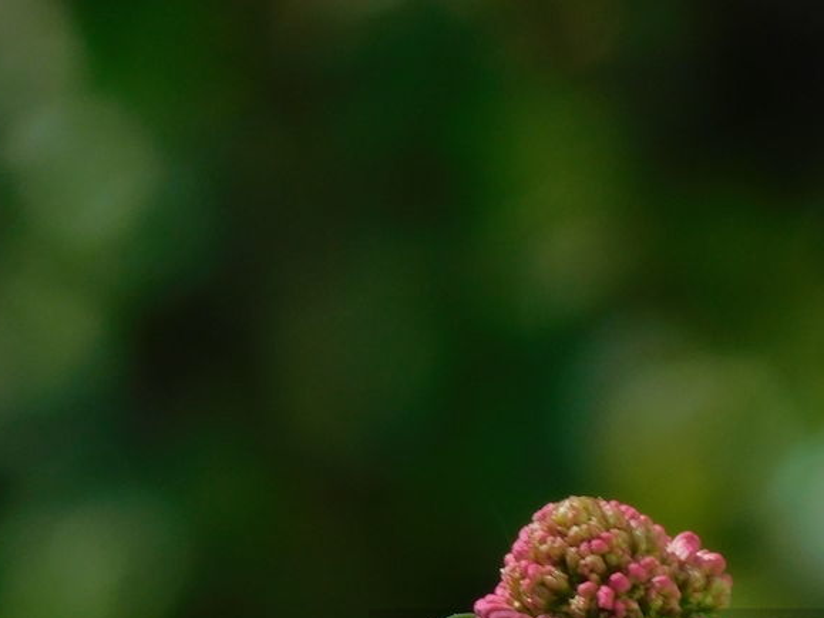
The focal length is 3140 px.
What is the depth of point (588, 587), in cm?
33.1
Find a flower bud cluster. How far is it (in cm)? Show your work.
Location: (594, 584)
Edge pixels: (473, 617), (722, 557)
Size in pixels = √((722 - 473)² + (617 - 557)²) = 256 px
Real size ≈ 2.7 cm
Distance from the camera = focal length · real size / size in pixels = 3140 · 2.7 / 256 = 33.1 cm
